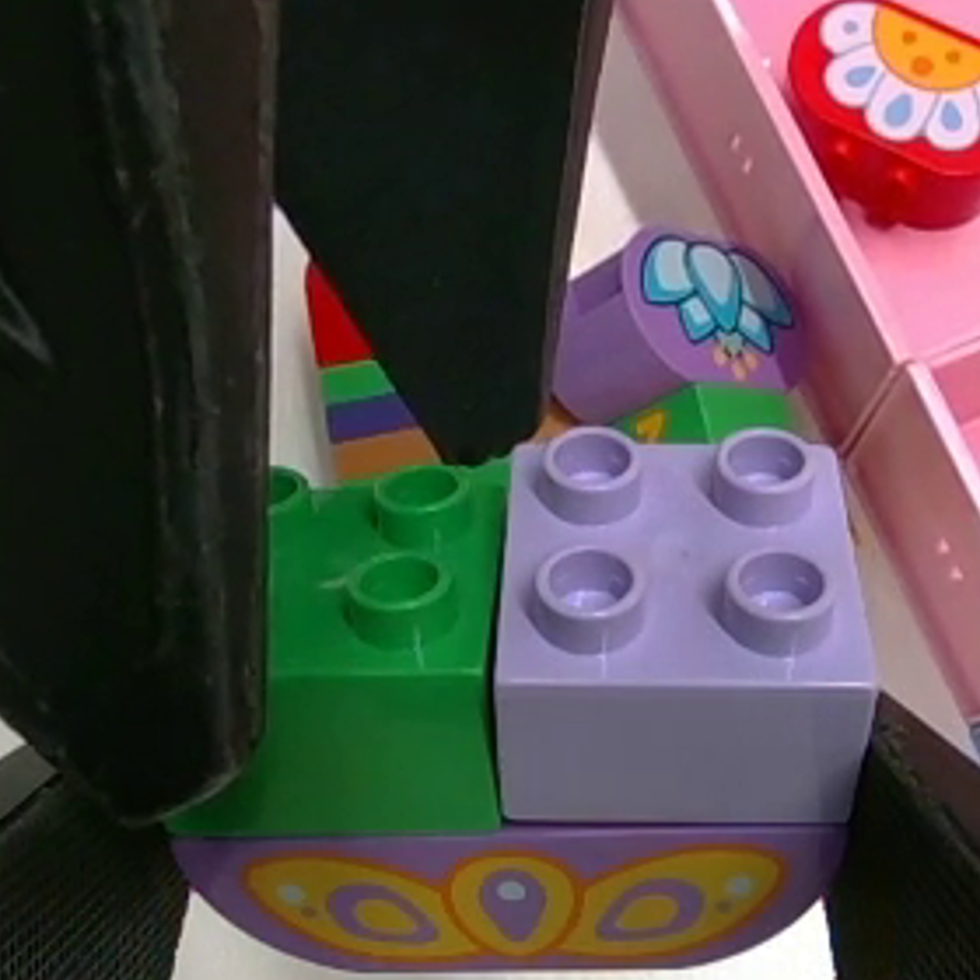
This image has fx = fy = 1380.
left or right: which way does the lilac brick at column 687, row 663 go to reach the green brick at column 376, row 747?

left

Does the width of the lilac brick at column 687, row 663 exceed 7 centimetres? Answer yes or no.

no

